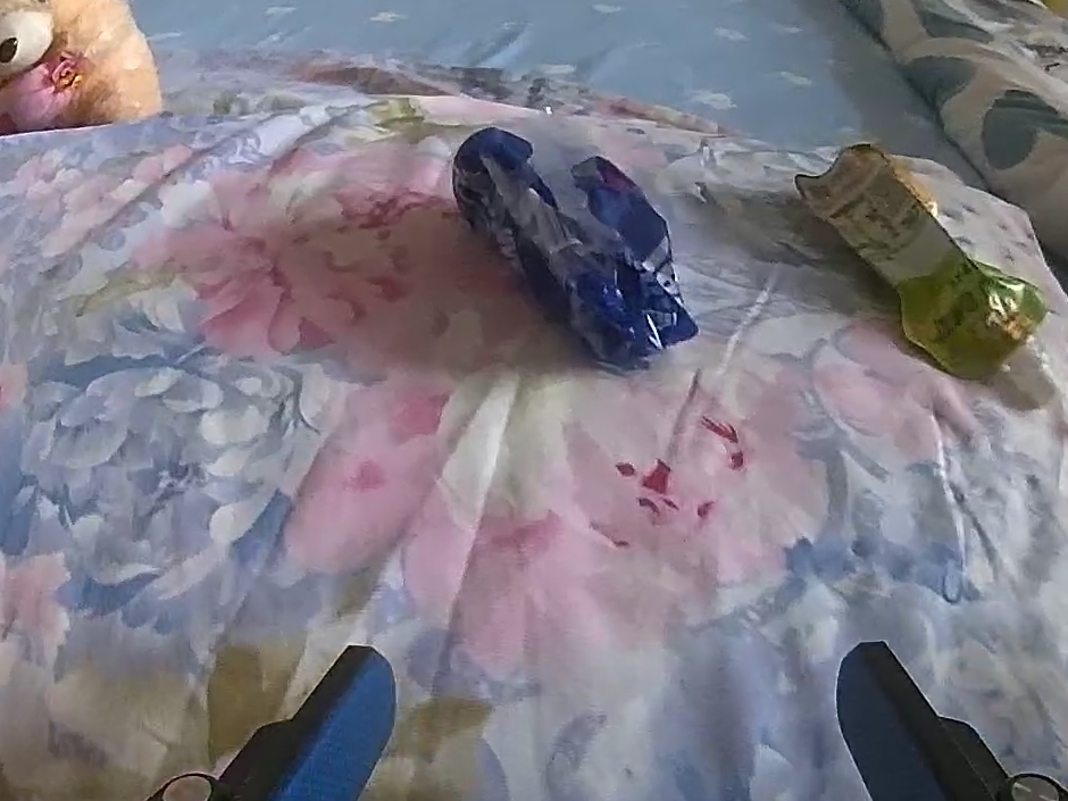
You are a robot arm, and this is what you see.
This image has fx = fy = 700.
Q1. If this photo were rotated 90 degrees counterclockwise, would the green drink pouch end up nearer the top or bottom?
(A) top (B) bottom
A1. A

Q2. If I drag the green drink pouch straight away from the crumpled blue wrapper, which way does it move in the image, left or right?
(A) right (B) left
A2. A

